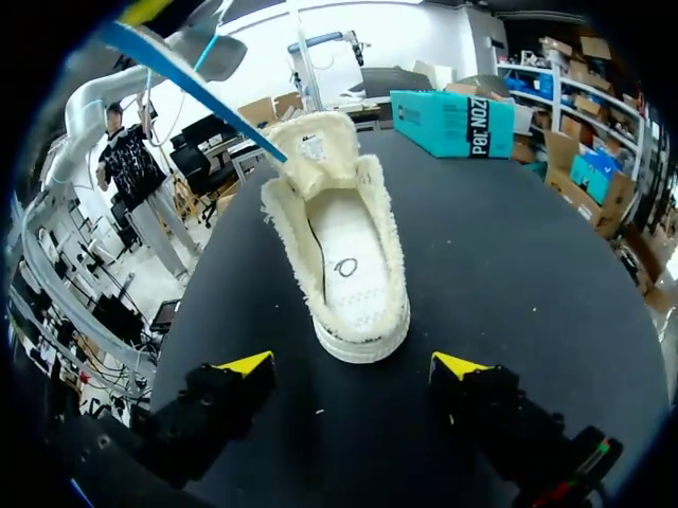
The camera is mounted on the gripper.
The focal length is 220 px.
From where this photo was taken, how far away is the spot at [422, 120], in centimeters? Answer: Relative to the camera, the spot at [422, 120] sits at a depth of 40.9 centimeters.
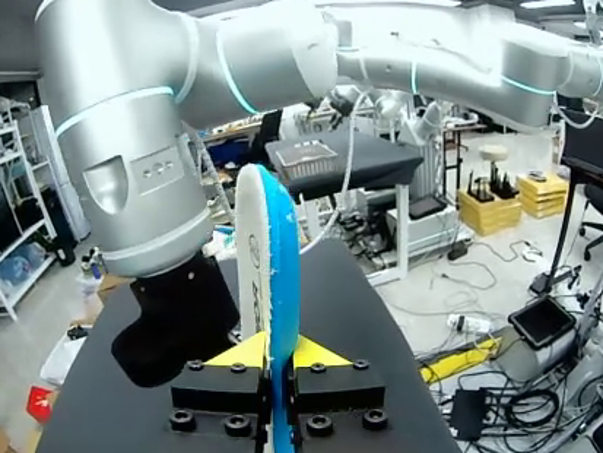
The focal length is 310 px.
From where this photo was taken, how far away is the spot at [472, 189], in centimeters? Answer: Relative to the camera, the spot at [472, 189] sits at a depth of 218.6 centimeters.
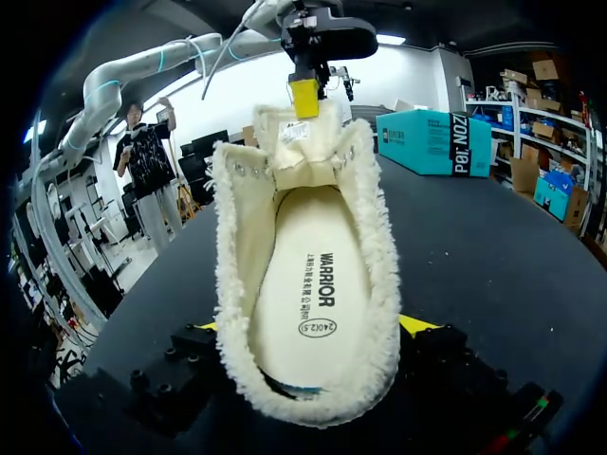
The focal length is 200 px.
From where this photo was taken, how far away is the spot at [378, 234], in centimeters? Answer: Relative to the camera, the spot at [378, 234] sits at a depth of 7.5 centimeters.
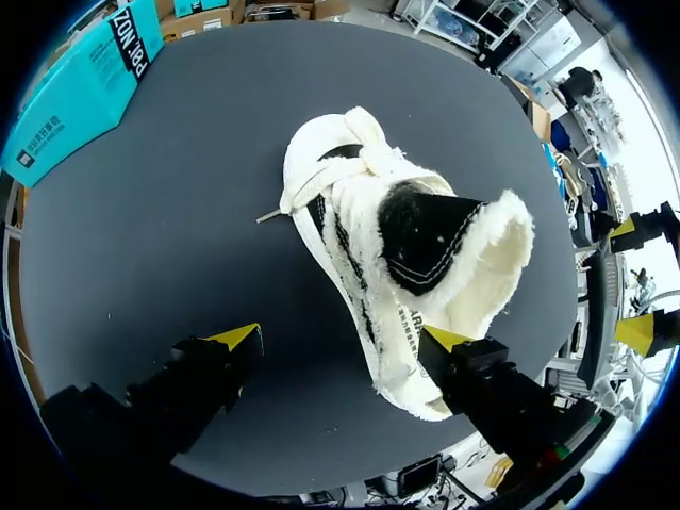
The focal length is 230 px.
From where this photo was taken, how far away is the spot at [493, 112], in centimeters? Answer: Relative to the camera, the spot at [493, 112] sits at a depth of 29.1 centimeters.
